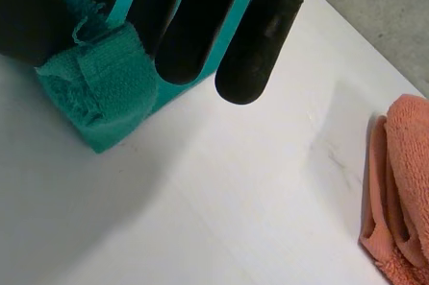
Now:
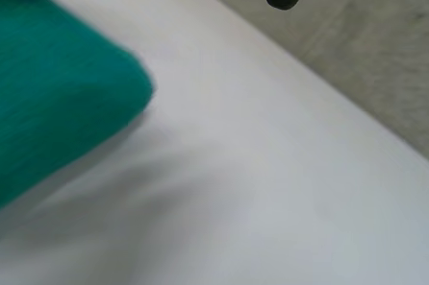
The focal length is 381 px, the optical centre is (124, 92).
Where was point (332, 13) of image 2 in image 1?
out of view
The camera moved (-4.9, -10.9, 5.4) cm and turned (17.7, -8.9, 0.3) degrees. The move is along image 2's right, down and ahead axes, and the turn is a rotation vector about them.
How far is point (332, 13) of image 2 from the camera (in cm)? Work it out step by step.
In image 1: out of view, so can't triangulate
Depth by eye ≈ 60.6 cm
